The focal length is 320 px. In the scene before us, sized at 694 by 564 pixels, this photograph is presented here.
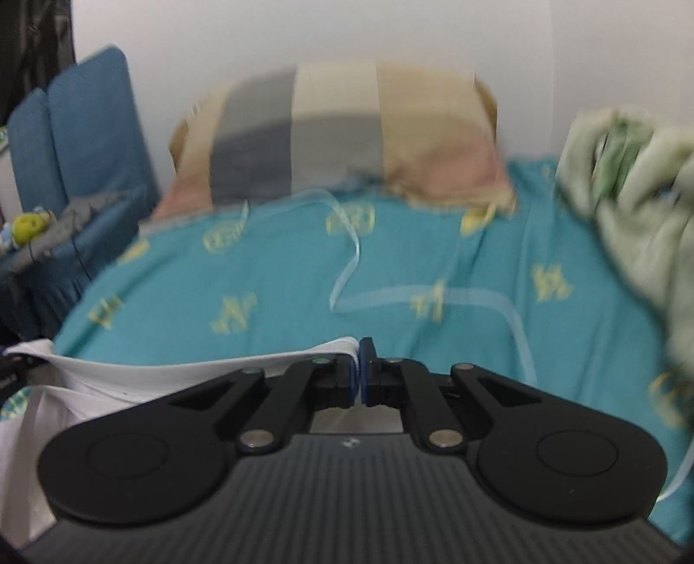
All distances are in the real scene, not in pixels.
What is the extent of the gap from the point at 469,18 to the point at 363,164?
1.962 feet

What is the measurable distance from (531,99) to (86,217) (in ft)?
4.18

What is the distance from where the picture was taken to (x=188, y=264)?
37.7 cm

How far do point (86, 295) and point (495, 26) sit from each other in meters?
1.10

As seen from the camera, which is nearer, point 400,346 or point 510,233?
point 400,346

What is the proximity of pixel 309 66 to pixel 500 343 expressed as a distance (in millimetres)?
670

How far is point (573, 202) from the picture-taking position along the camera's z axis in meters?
0.38

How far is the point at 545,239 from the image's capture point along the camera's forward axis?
350 millimetres

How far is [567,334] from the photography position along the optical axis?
23.1cm

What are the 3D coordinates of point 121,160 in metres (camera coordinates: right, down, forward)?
(-0.750, -0.354, 0.808)

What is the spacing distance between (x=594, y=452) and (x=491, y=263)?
1.016 feet

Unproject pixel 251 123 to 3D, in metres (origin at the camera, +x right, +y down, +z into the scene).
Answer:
(-0.200, -0.291, 0.575)

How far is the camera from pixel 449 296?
11.46 inches

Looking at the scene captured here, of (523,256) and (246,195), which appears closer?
(523,256)

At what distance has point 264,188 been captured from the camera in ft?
1.78

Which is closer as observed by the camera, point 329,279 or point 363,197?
point 329,279

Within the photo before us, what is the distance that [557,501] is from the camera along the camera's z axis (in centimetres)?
3.4

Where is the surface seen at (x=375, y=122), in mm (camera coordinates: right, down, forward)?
(44, -271, 555)

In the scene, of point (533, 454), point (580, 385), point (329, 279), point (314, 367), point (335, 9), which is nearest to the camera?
point (533, 454)

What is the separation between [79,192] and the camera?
79.4 centimetres

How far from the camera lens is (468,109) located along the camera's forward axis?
581mm

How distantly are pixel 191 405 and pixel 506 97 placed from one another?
3.249ft

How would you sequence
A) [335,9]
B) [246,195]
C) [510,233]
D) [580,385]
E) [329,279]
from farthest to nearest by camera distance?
[335,9] > [246,195] > [510,233] > [329,279] > [580,385]
